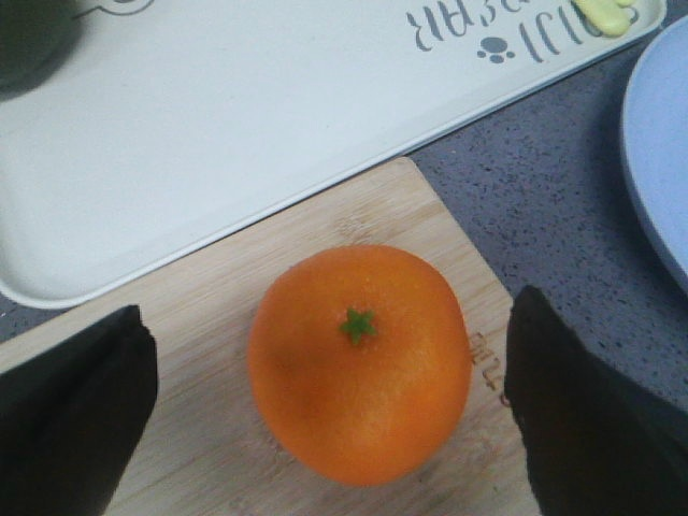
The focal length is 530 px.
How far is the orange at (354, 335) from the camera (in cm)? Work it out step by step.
True span ≈ 7.2 cm
Endpoints: (340, 248), (379, 483)
Span in pixels = √((379 − 340)² + (483 − 248)²) = 238 px
Distance from the camera = focal length × true span / span in pixels = 530 × 7.2 / 238 = 16.0 cm
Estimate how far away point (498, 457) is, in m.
0.191
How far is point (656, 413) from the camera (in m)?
0.071
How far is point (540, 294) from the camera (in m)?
0.103
